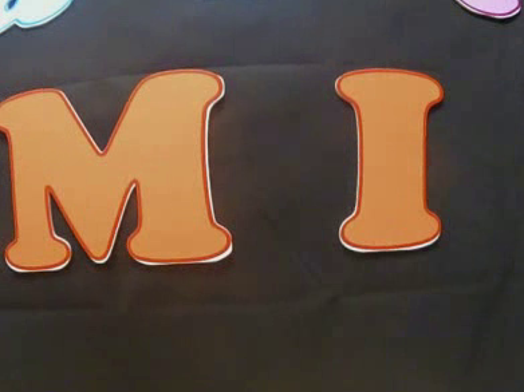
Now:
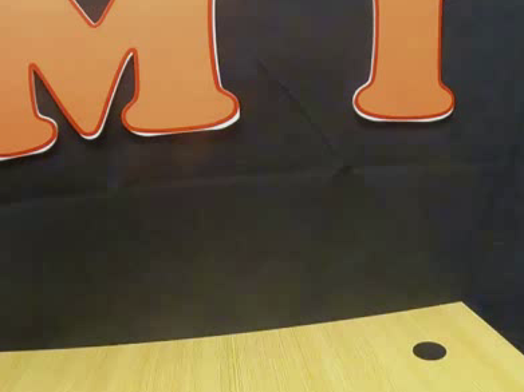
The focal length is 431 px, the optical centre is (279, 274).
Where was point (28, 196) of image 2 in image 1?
[45, 306]
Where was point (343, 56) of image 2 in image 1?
[330, 185]
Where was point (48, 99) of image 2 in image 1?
[62, 221]
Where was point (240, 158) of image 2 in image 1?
[234, 288]
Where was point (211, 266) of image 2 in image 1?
[208, 381]
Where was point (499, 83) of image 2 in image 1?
[488, 200]
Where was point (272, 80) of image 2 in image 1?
[263, 212]
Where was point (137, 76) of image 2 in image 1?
[139, 208]
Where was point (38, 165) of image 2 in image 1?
[54, 280]
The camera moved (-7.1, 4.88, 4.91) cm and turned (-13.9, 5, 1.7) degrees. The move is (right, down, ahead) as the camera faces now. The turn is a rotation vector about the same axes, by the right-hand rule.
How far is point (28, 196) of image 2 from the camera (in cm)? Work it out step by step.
Same point in image 1: (45, 306)
Lens distortion: too large to triangulate
Estimated depth ~ 52.9 cm
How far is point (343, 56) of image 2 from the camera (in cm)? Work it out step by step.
Same point in image 1: (330, 185)
Lens distortion: too large to triangulate
Estimated depth ~ 50.4 cm
